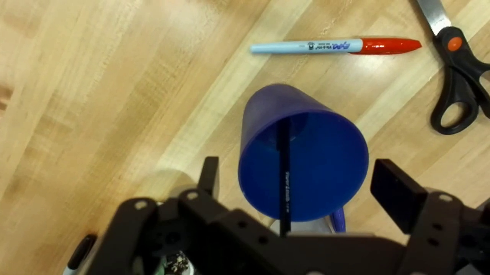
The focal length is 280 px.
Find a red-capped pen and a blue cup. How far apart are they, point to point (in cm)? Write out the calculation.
Red-capped pen: at (361, 46), depth ≈ 22.9 cm
Blue cup: at (329, 146), depth ≈ 21.9 cm
Gap across the image ≈ 8.7 cm
Depth gap = 22.9 - 21.9 = 1.0 cm
Straight-line distance = √(gap across the image² + depth gap²) = √(8.7² + 1.0²) = 8.8 cm
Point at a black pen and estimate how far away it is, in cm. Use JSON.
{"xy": [85, 245], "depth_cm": 30.3}
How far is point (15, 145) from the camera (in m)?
0.26
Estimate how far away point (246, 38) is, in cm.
23.3
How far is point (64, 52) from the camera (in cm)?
22.9
